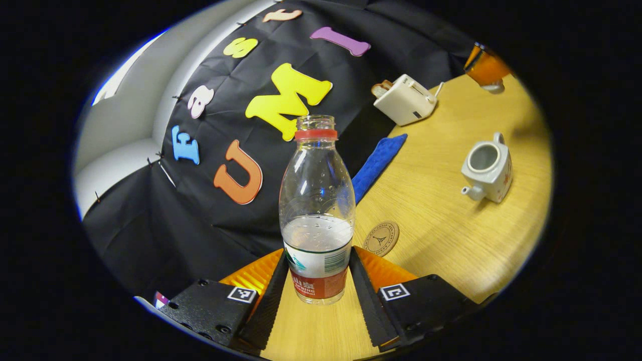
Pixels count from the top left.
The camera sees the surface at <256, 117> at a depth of 61.4 centimetres.
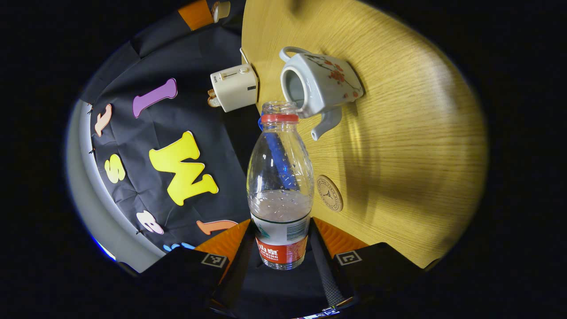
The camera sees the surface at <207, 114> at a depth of 51.1 centimetres.
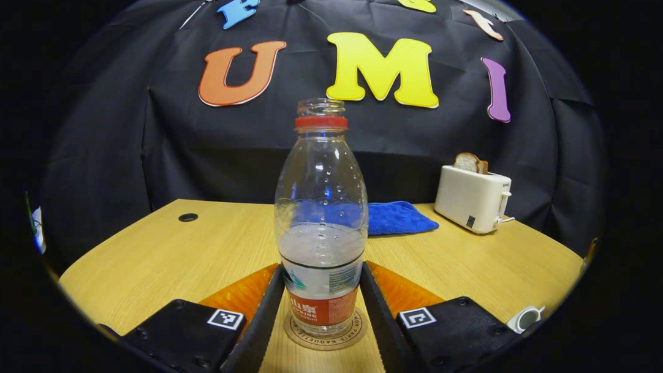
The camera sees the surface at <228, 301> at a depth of 8.3 centimetres.
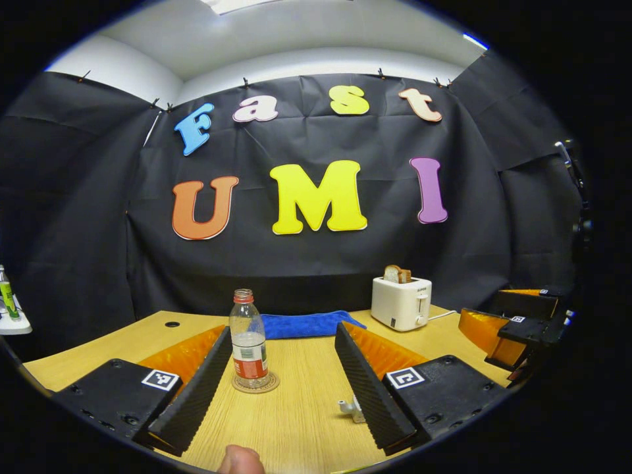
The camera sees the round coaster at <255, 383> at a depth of 25.3 centimetres.
